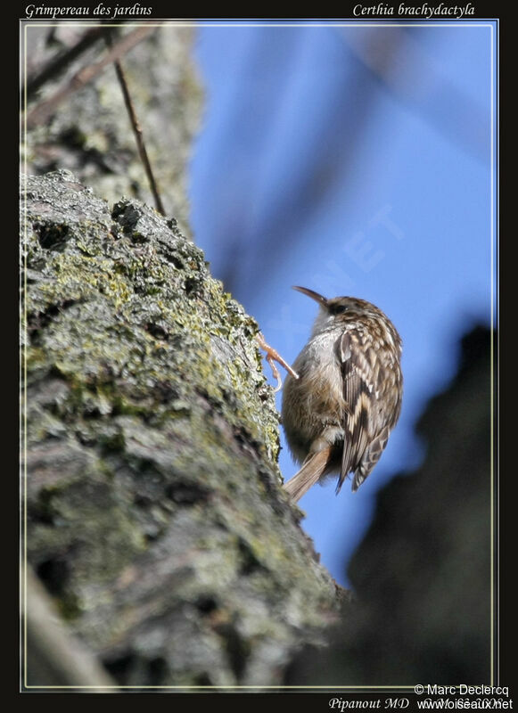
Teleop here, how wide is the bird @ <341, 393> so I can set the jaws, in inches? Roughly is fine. 2 inches
